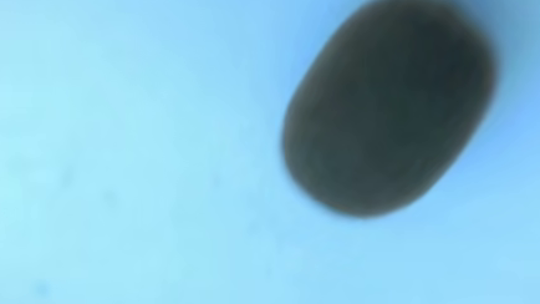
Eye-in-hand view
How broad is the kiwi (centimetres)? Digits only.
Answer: 5.4
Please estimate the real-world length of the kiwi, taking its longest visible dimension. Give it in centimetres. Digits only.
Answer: 7.9
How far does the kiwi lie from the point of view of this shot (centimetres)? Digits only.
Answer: 21.8
